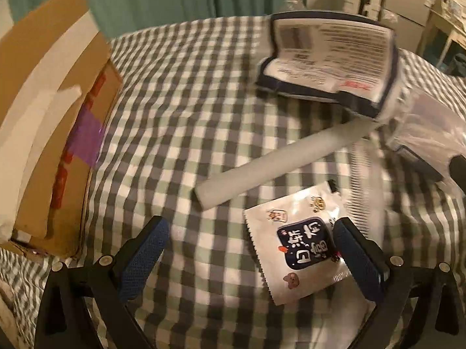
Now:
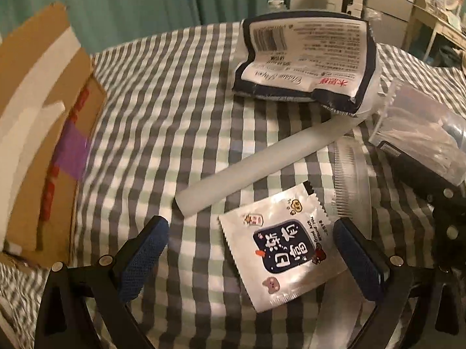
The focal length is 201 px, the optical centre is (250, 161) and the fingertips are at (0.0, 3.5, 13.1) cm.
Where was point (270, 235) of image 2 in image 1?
[293, 232]
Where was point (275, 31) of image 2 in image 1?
[301, 30]
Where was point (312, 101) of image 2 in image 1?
[334, 102]
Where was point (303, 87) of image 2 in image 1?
[326, 88]
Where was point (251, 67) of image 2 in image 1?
[274, 63]
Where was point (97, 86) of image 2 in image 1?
[113, 72]
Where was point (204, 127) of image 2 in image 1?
[225, 119]
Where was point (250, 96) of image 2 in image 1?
[273, 92]
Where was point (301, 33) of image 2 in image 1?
[327, 34]
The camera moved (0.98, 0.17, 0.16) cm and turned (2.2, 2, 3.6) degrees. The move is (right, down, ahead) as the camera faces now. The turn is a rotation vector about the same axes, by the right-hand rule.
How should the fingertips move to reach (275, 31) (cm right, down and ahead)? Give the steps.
Match in image 1: (301, 30)
Lens distortion: too large to triangulate
Depth by eye: about 13.6 cm
Right of the camera: about 2.0 cm
Down from the camera: about -10.4 cm
From the fingertips = (right, down, depth) - fingertips = (2.0, -10.4, 13.6) - (0.0, 3.5, 13.1) = (2.0, -13.9, 0.5) cm
Between the fingers? no
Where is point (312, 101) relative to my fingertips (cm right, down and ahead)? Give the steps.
Match in image 1: (334, 102)
Lens distortion: too large to triangulate
Depth by eye: about 13.1 cm
Right of the camera: about 4.3 cm
Down from the camera: about -4.2 cm
From the fingertips = (right, down, depth) - fingertips = (4.3, -4.2, 13.1) - (0.0, 3.5, 13.1) = (4.3, -7.7, 0.0) cm
Between the fingers? no
